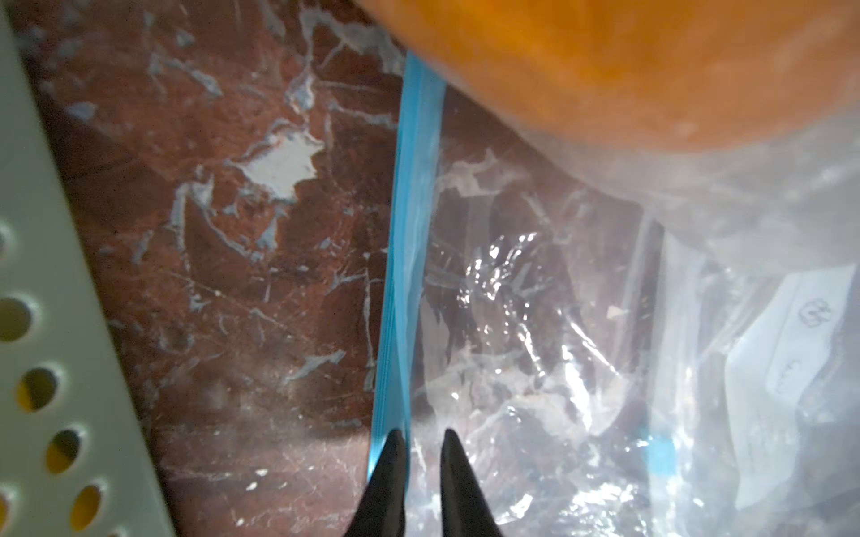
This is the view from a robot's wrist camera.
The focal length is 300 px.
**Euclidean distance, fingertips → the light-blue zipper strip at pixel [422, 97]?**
0.096 m from the fingertips.

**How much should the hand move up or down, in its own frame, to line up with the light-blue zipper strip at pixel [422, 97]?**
Move 0.090 m up.

